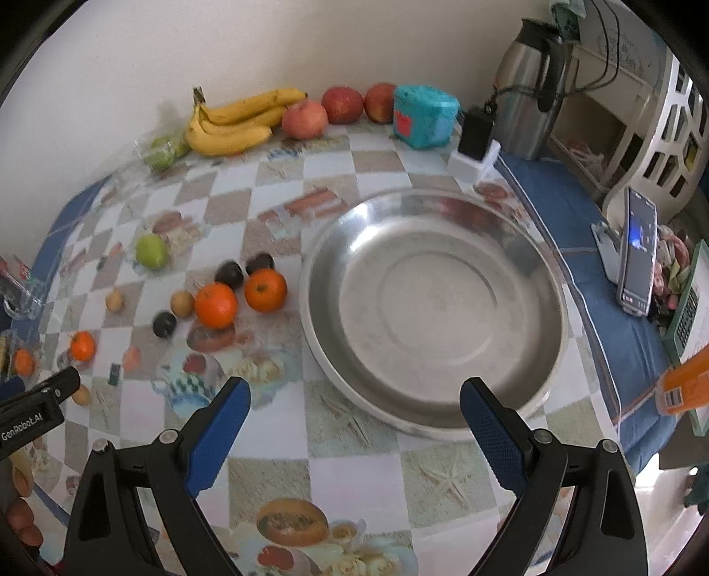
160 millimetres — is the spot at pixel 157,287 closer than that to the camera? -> No
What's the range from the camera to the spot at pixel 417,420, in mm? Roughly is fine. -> 162 millimetres
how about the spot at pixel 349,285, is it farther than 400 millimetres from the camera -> No
